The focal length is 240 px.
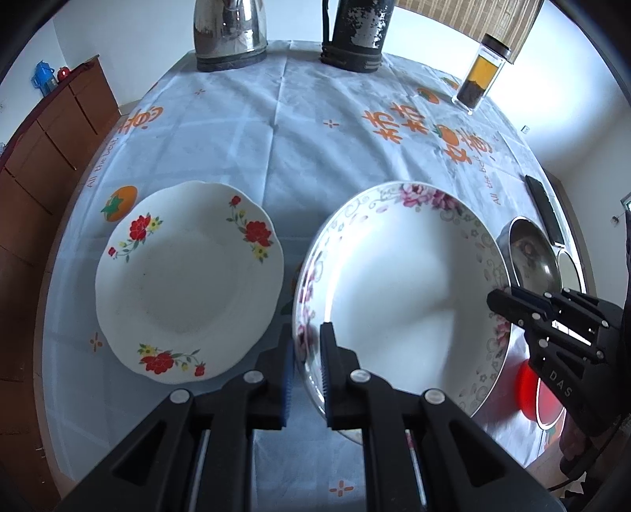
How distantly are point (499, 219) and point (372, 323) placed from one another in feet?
0.938

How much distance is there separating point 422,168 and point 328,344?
280mm

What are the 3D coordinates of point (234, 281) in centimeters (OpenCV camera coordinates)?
(-6.3, 1.1, 19.7)

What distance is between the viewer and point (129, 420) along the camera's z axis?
14.5 cm

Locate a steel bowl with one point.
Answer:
[532, 256]

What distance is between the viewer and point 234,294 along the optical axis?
0.193m

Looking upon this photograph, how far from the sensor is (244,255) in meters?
0.199

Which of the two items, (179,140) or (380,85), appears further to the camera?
(380,85)

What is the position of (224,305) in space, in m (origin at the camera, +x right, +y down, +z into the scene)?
(-0.070, 0.030, 0.190)

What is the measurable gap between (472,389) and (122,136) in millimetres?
542

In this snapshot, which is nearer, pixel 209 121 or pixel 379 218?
pixel 379 218

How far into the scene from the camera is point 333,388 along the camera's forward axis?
7.3cm

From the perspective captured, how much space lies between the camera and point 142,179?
234 mm

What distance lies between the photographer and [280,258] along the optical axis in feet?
0.594

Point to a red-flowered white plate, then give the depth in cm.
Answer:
[189, 276], 19.8 cm

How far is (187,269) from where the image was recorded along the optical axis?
20.0 cm

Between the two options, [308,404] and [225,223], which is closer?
[308,404]

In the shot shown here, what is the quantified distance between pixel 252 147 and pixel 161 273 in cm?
17.9

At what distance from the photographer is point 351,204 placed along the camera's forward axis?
0.134 m
